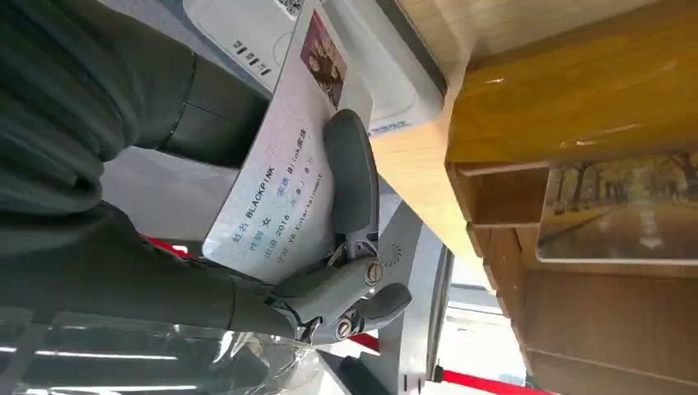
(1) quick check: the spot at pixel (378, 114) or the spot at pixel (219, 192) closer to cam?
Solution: The spot at pixel (378, 114).
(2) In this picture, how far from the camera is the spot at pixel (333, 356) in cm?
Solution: Roughly 117 centimeters.
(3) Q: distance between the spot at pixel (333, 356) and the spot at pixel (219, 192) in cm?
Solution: Roughly 190 centimeters.
